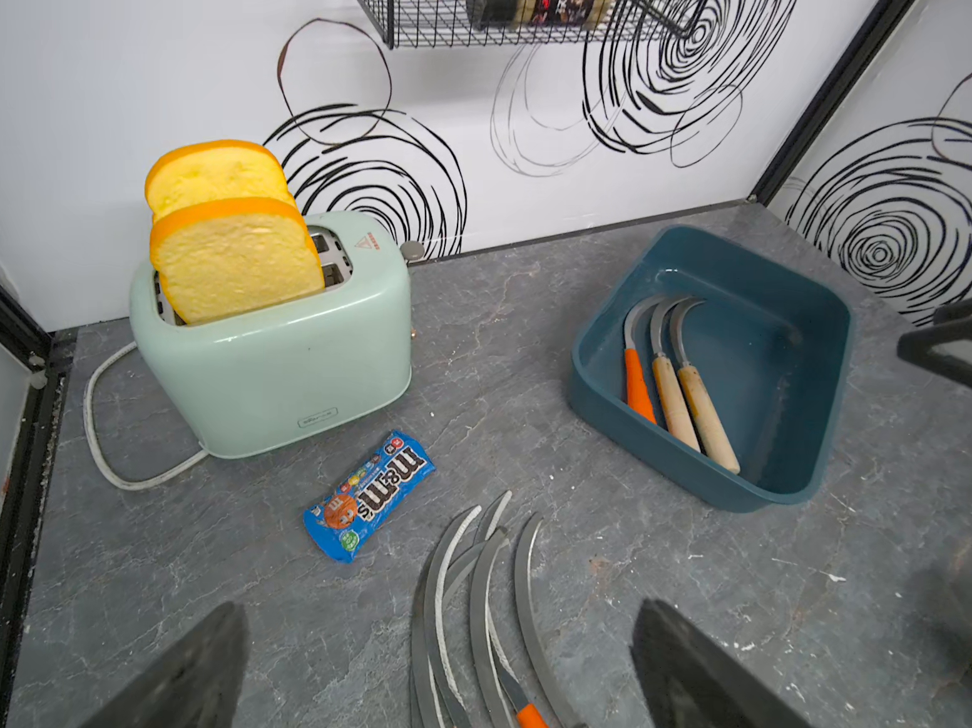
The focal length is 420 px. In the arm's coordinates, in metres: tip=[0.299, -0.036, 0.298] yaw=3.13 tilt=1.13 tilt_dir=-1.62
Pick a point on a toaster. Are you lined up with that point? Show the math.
Toaster: pixel (274, 373)
Spot straight below the gripper: (415, 693)
Error right in the picture ≈ -0.124 m
Error up in the picture ≈ 0.197 m
Picture right, in the arm's axes = (cos(yaw), sin(yaw)) = (cos(3.13), sin(3.13)) = (-1.000, 0.012)
Picture up, in the arm's axes = (-sin(yaw), cos(yaw)) = (-0.012, -1.000)
Move = error right × picture right + error up × picture up = -0.124 × (-1.000, 0.012) + 0.197 × (-0.012, -1.000) = (0.122, -0.198) m
Goal = tip + move = (0.299, -0.036) + (0.122, -0.198) = (0.421, -0.234) m
Distance to move = √(0.122² + (-0.198)²) = 0.233 m
Lined up (within 0.02 m)? 0.233 ≥ 0.02, so no
